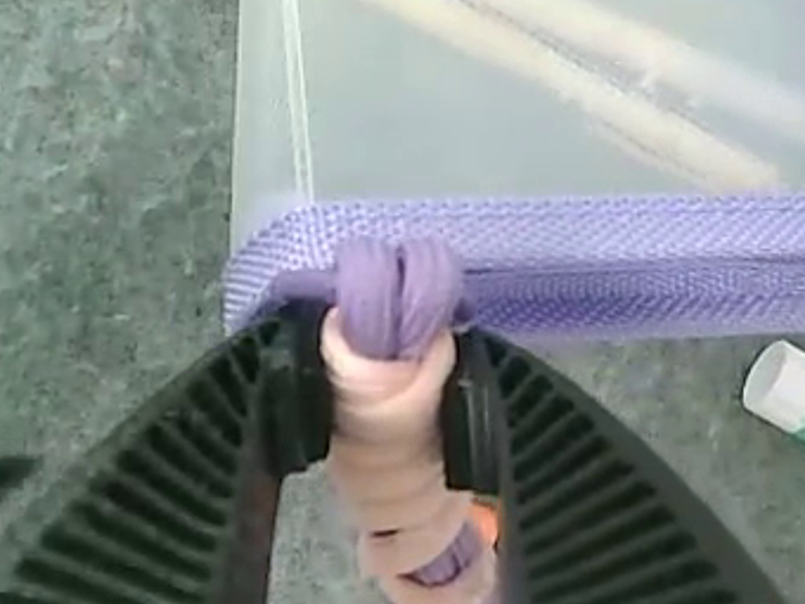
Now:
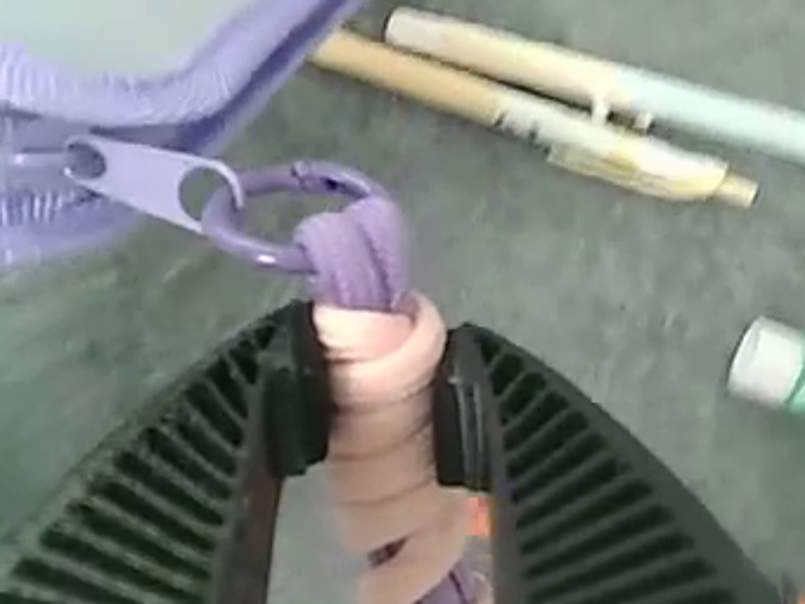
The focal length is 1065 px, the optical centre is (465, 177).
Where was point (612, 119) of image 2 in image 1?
[656, 99]
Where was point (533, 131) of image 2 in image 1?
[570, 101]
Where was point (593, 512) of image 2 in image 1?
on the gripper
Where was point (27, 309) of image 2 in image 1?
out of view
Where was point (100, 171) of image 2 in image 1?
moved
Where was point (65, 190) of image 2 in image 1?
moved
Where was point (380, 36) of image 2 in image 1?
out of view
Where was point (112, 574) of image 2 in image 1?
on the gripper
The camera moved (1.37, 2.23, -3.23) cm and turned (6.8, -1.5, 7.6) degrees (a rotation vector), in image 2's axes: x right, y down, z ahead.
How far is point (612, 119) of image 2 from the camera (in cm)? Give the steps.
Match in image 1: (656, 99)
Lens distortion: small
Corrected for the turn = (656, 99) rotated by (-6.8, 1.5, -7.6) degrees = (681, 199)
Shift in y = 199 - 119 = 80 px
Pixels from centre = 199 - 177 = 22 px
Depth = (focal length × move down - pixels from centre × move ahead) / shift = (1065 × 2.23 - 22 × (-3.23)) / 80 = (2374.95 - (-71.06)) / 80 = 2446.01 / 80 = 30.6 cm
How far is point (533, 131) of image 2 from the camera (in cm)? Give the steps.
Match in image 1: (570, 101)
Lens distortion: small
Corrected for the turn = (570, 101) rotated by (-6.8, 1.5, -7.6) degrees = (595, 212)
Shift in y = 212 - 131 = 81 px
Pixels from centre = 212 - 177 = 35 px
Depth = (focal length × move down - pixels from centre × move ahead) / shift = (1065 × 2.23 - 35 × (-3.23)) / 81 = (2374.95 - (-113.05)) / 81 = 2488 / 81 = 30.7 cm
